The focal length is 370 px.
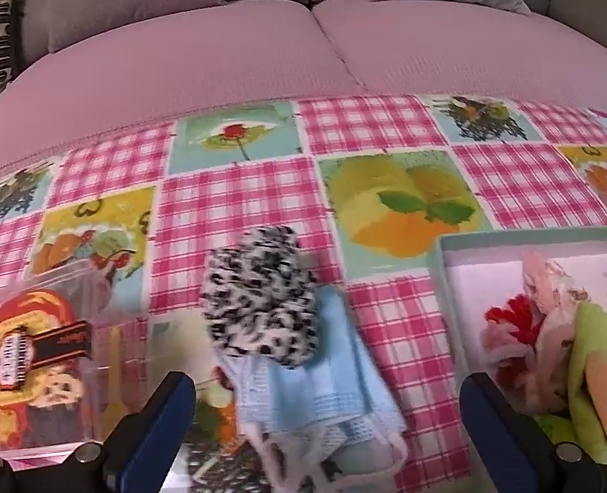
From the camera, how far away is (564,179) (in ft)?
0.900

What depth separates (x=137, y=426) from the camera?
0.081 metres

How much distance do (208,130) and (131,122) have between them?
0.124m

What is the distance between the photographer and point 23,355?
0.131 metres

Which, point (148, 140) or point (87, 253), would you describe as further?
point (148, 140)

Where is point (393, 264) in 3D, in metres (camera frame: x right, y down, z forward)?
(0.056, 0.011, 0.228)

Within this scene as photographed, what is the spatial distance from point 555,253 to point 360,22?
574 mm

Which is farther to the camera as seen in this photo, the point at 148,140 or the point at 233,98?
the point at 233,98

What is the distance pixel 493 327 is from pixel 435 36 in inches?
21.10

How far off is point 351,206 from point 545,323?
5.99 inches

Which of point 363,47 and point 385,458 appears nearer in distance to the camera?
point 385,458

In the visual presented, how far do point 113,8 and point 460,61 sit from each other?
0.674 m

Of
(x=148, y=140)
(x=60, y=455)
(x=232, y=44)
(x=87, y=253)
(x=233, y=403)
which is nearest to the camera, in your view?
(x=60, y=455)

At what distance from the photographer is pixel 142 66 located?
0.476 metres

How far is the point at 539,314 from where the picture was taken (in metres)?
0.170

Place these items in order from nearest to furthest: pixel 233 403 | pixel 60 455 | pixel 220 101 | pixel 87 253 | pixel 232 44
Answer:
pixel 60 455 < pixel 233 403 < pixel 87 253 < pixel 220 101 < pixel 232 44

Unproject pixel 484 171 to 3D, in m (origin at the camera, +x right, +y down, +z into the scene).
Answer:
(0.151, -0.066, 0.282)

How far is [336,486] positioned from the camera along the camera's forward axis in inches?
5.84

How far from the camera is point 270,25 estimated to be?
56.5cm

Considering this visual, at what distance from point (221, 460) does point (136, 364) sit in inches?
2.99

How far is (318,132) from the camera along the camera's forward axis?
315 mm

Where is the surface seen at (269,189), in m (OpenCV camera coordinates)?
(-0.025, -0.043, 0.275)

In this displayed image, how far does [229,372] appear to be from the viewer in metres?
0.177
